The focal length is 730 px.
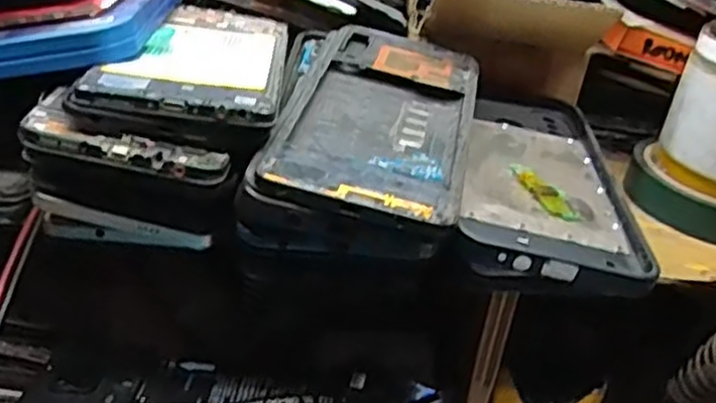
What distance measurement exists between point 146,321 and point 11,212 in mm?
110

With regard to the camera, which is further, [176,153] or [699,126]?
[699,126]

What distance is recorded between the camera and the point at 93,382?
0.327m

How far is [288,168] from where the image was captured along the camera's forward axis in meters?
0.259

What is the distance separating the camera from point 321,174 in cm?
25.9

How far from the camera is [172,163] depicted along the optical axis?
25.5cm

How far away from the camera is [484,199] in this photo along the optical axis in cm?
29.7

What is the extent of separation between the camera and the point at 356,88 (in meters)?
0.338

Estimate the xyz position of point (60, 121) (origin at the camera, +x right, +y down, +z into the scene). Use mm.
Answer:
(-108, -29, 264)

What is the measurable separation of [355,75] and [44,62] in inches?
5.40

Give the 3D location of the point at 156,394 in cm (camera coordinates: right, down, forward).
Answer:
(-8.9, 8.5, 32.2)

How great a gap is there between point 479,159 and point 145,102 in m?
0.147

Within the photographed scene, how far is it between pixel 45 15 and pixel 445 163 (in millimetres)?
171

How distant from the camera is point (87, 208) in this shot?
0.287 metres

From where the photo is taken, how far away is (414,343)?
0.394 m

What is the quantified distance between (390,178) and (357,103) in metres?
0.067

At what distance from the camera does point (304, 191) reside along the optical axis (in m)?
0.252

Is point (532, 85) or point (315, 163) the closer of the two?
point (315, 163)

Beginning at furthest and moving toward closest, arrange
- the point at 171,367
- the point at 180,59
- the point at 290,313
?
the point at 290,313, the point at 171,367, the point at 180,59

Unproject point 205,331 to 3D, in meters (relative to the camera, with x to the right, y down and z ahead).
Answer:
(-0.080, 0.068, 0.383)

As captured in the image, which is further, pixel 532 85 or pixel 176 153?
pixel 532 85

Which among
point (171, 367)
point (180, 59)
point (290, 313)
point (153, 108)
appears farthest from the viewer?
point (290, 313)

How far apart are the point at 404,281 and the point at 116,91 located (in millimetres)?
197
